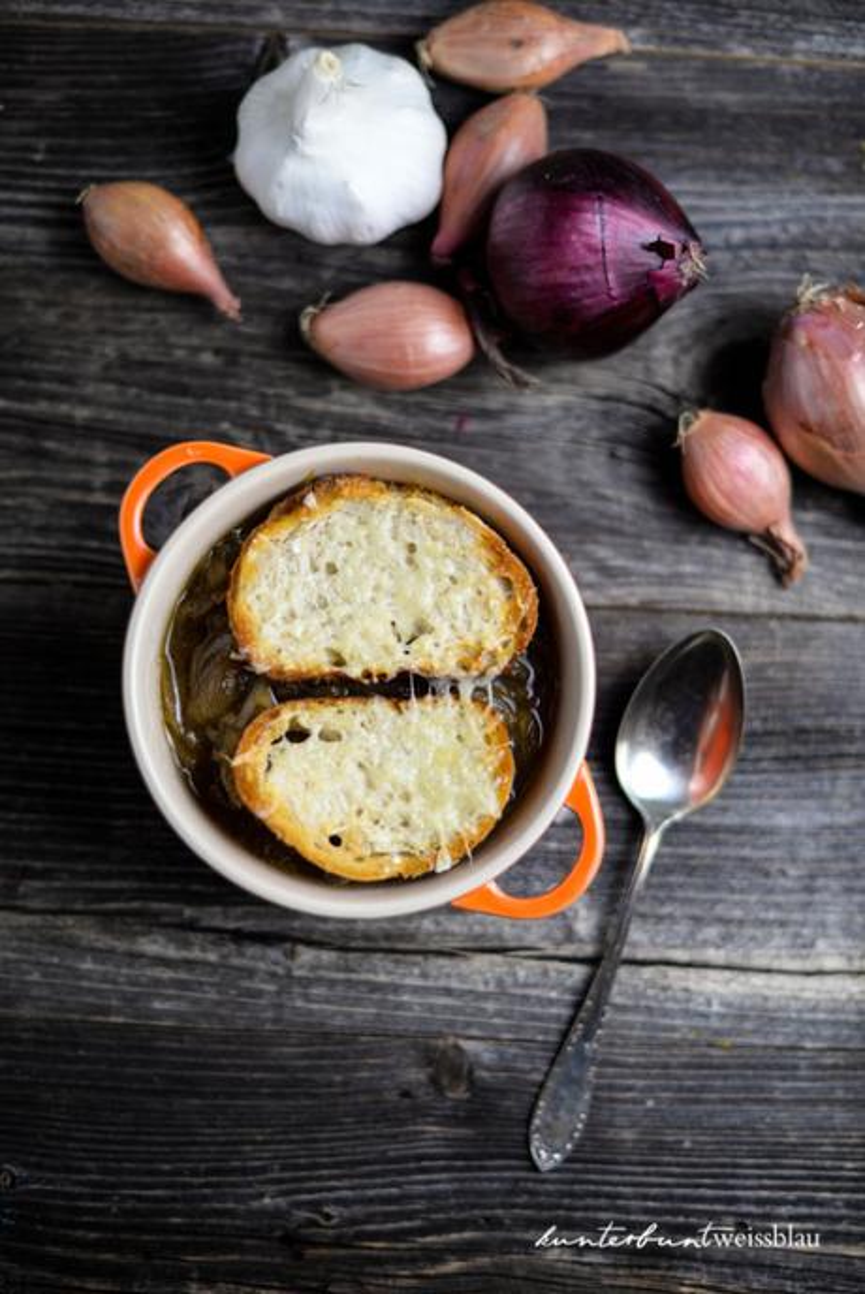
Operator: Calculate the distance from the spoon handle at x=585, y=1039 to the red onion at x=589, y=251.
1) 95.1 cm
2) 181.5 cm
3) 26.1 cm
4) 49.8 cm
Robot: 3
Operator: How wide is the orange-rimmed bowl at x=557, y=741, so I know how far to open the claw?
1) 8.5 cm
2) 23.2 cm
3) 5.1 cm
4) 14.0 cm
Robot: 4
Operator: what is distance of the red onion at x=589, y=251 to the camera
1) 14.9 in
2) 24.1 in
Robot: 2
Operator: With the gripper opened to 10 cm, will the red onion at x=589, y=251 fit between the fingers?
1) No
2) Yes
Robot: 2
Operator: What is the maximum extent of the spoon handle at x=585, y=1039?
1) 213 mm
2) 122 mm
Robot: 2
